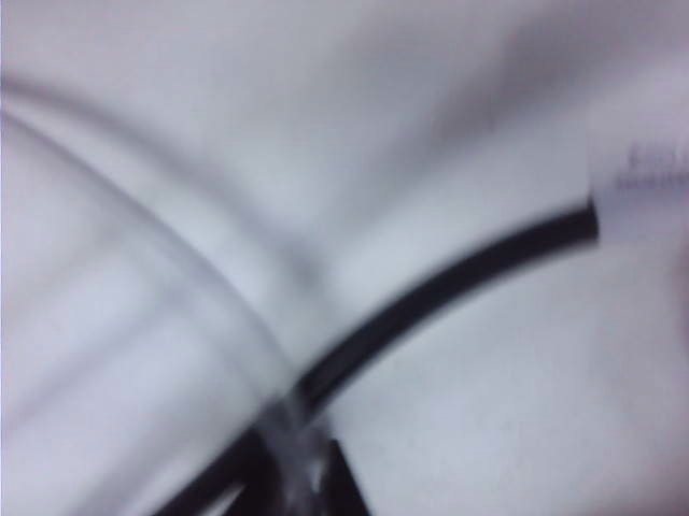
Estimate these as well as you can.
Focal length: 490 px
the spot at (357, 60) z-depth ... 89 millimetres.
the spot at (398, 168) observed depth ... 95 millimetres.
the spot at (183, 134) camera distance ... 89 millimetres.
